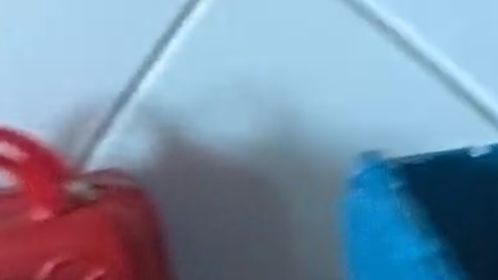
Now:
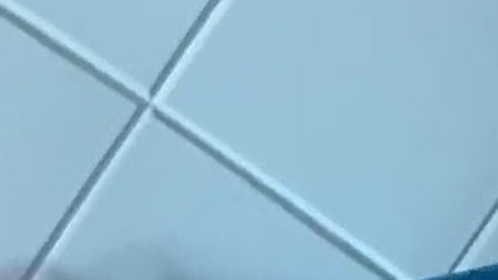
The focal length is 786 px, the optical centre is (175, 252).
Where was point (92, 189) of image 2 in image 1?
[189, 15]
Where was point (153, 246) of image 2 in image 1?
[256, 81]
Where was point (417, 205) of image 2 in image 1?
out of view
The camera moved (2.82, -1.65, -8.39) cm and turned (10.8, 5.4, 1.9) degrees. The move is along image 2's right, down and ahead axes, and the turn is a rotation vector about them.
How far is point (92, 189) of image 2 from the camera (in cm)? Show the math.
Same point in image 1: (189, 15)
Lens distortion: too large to triangulate
Estimated depth ~ 84.3 cm
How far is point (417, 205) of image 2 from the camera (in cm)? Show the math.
Same point in image 1: out of view, so can't triangulate
Estimated depth ~ 88.8 cm
